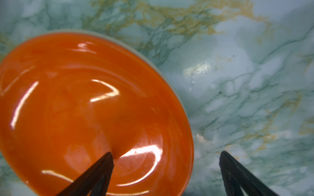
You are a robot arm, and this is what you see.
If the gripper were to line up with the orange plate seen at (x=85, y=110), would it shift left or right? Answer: Left.
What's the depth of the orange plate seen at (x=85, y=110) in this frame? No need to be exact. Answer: 0.09m.
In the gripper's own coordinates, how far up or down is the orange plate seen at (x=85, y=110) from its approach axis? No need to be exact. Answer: Up: 0.03m.
